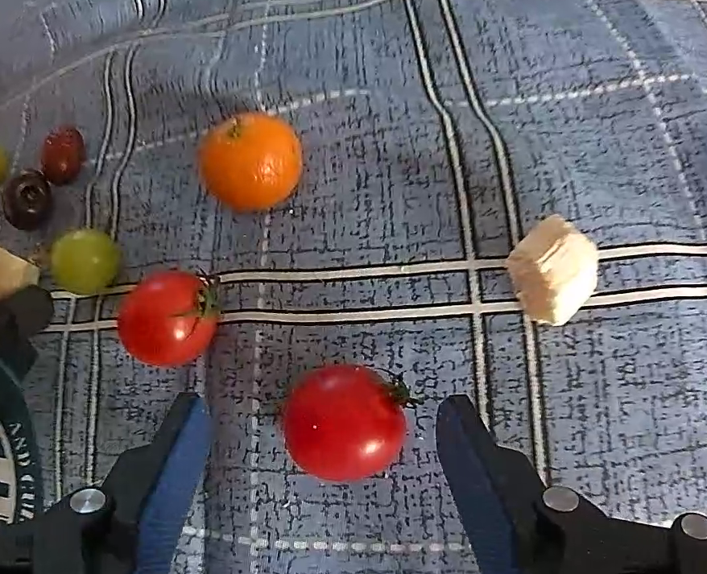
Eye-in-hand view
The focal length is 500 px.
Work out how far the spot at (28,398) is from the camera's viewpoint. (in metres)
0.169

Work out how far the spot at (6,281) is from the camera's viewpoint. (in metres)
0.166

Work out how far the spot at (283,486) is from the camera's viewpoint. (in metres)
0.140

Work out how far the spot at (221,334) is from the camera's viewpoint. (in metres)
0.161

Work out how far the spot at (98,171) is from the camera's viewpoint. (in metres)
0.203

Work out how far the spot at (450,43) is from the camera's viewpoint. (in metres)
0.189

